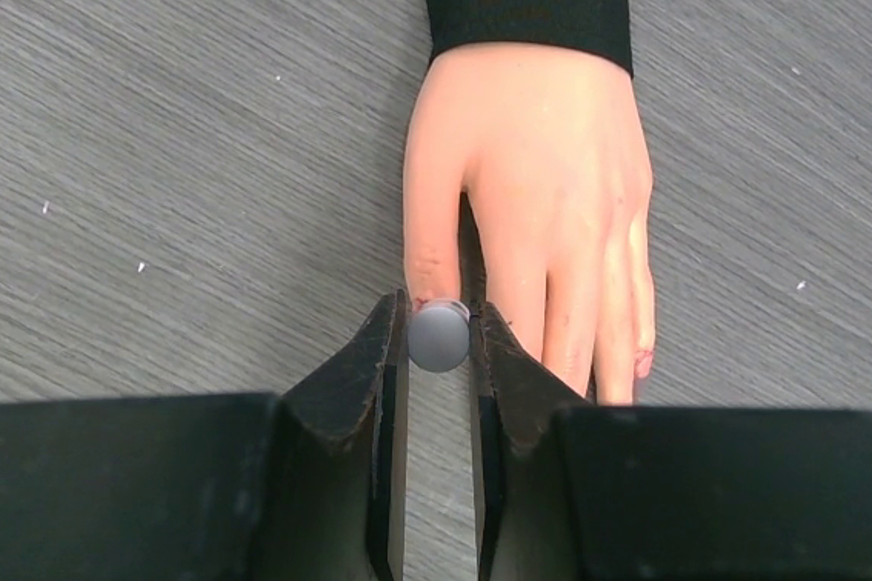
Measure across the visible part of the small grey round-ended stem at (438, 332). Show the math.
Actual size ≈ 1.6 cm
Edge pixels: (438, 300), (438, 372)
Size in pixels = 372 - 300 = 72 px
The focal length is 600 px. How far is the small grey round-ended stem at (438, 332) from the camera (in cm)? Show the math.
Depth = focal length · actual size / size in pixels = 600 · 1.6 / 72 = 13.3 cm
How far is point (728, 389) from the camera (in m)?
0.23
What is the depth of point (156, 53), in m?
0.20
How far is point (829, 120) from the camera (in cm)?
25.3
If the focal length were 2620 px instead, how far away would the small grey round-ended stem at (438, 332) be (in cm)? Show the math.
Depth = focal length · actual size / size in pixels = 2620 · 1.6 / 72 = 58.2 cm
